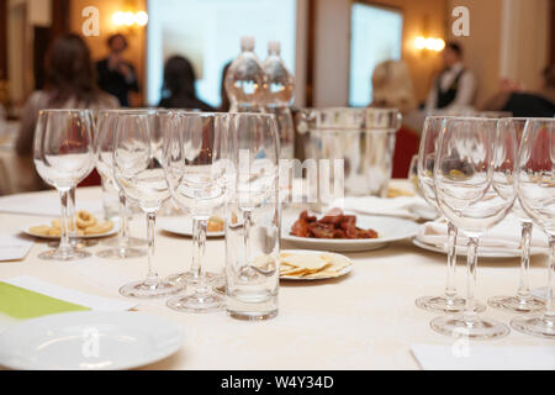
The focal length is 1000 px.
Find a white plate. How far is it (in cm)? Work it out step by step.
Pixel: (363, 222)
Edges: (281, 238), (417, 230)
Size in pixels = √((417 − 281)² + (238 − 230)²) = 136 px
Physical size ≈ 19.2 cm
Distance from the camera = focal length × physical size ÷ size in pixels = 1000 × 19.2 ÷ 136 = 141.2 cm
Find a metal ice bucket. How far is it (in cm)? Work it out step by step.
Pixel: (354, 145)
Edges: (304, 110), (391, 170)
Size in pixels = √((391 − 304)² + (170 − 110)²) = 106 px
Physical size ≈ 18.2 cm
Distance from the camera = focal length × physical size ÷ size in pixels = 1000 × 18.2 ÷ 106 = 171.7 cm
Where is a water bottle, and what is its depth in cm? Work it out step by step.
Pixel: (280, 98)
Edges: (273, 41), (289, 158)
Size in pixels = √((289 − 273)² + (158 − 41)²) = 118 px
Physical size ≈ 22.5 cm
Distance from the camera = focal length × physical size ÷ size in pixels = 1000 × 22.5 ÷ 118 = 190.7 cm
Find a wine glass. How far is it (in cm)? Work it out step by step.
Pixel: (475, 204)
Edges: (470, 337), (475, 120)
Size in pixels = √((475 − 470)² + (337 − 120)²) = 217 px
Physical size ≈ 22.8 cm
Distance from the camera = focal length × physical size ÷ size in pixels = 1000 × 22.8 ÷ 217 = 105.1 cm
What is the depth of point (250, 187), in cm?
105.0
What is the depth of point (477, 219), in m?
1.048
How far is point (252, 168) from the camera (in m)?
1.044
